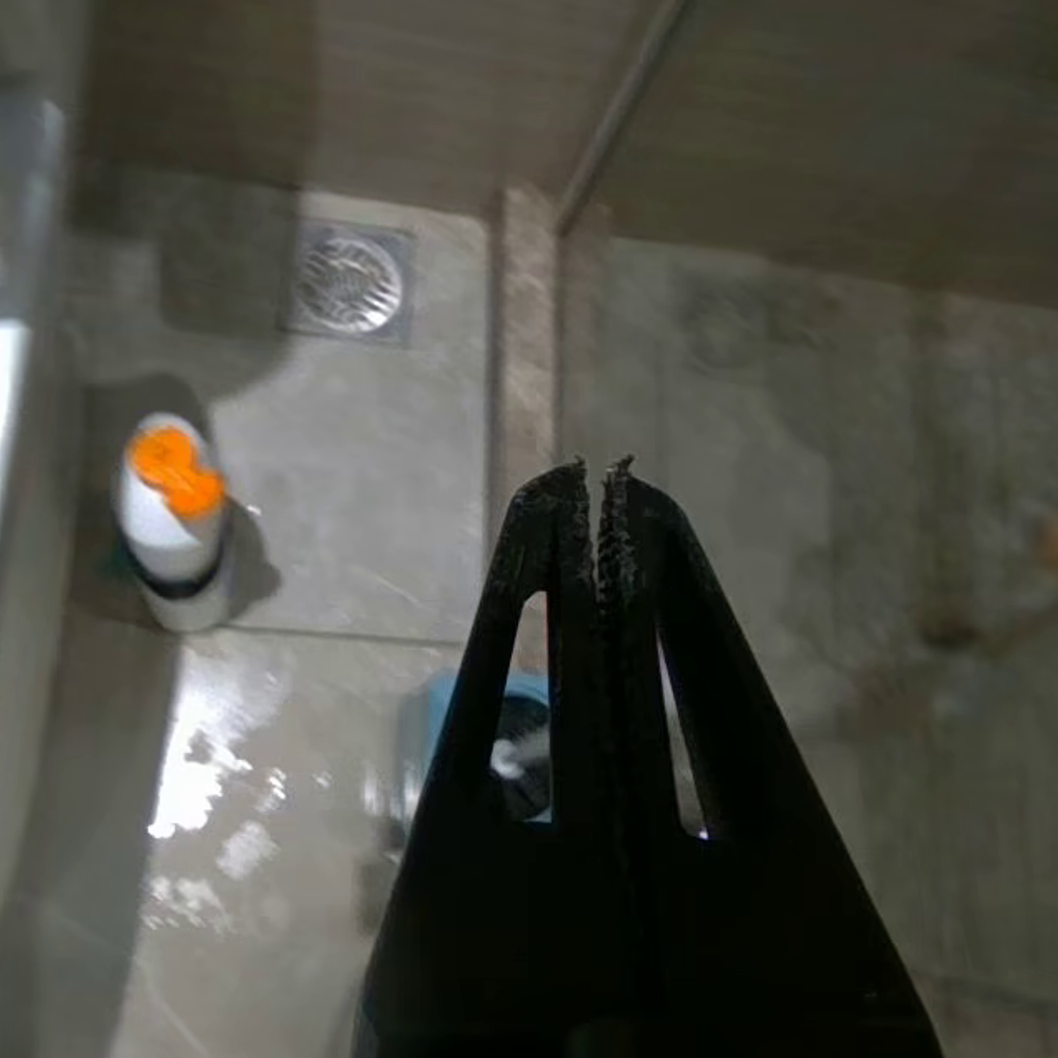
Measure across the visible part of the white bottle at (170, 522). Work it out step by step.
Real size ~ 5.7 cm
Edge pixels: (118, 525), (229, 519)
Apparent size = sqrt((229 - 118)**2 + (525 - 519)**2) = 111 px
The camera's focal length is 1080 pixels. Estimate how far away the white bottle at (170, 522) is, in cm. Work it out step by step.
Distance = focal length * real size / apparent size = 1080 * 5.7 / 111 = 55.5 cm
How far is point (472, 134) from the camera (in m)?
0.804
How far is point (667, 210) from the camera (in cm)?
85.8
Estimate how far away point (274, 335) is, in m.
0.837
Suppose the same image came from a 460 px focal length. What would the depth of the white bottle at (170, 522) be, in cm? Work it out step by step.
Distance = focal length * real size / apparent size = 460 * 5.7 / 111 = 23.6 cm
